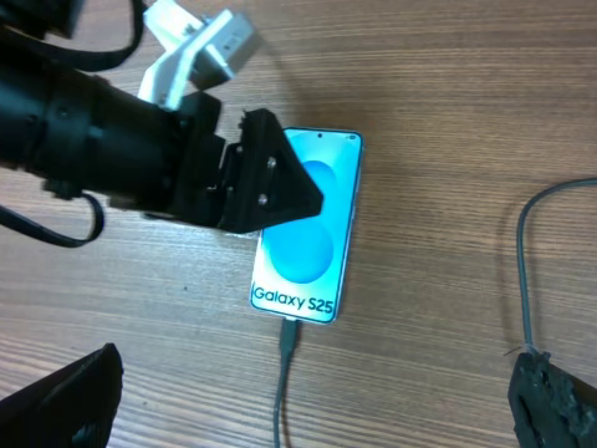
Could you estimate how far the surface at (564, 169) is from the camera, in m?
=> The depth is 0.269 m.
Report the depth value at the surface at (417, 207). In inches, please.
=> Maybe 11.6 in.
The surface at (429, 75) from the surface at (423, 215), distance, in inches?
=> Roughly 4.3 in in a straight line.
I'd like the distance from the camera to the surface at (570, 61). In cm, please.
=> Maybe 27.6 cm.
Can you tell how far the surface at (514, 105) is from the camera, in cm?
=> Depth: 28.4 cm.
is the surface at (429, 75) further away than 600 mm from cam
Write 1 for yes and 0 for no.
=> 0
